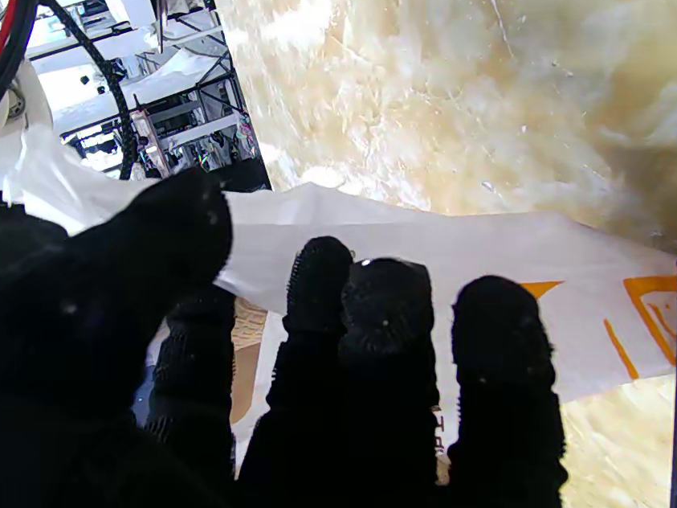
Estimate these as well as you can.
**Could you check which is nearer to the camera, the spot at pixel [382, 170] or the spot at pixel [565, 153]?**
the spot at pixel [565, 153]

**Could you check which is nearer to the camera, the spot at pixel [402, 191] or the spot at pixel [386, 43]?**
the spot at pixel [386, 43]

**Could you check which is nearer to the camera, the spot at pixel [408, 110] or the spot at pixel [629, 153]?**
the spot at pixel [629, 153]

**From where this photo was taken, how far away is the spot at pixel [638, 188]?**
24.5 centimeters

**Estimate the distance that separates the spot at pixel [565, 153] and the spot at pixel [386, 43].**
16.8 centimeters

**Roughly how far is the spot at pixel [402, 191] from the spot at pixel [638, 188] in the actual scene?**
20.4 centimeters

